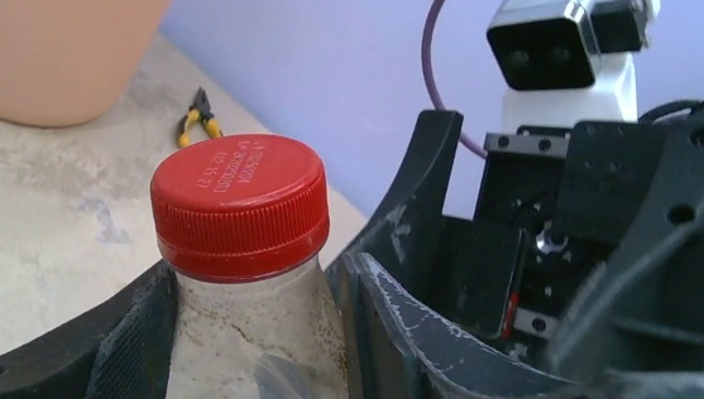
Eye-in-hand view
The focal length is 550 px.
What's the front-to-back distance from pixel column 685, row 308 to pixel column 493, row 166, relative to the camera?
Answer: Approx. 7.1 centimetres
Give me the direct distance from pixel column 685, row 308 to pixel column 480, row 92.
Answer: Approx. 53.9 centimetres
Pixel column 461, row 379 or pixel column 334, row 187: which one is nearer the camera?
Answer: Pixel column 461, row 379
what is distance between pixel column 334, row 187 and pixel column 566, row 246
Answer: Approx. 59.0 centimetres
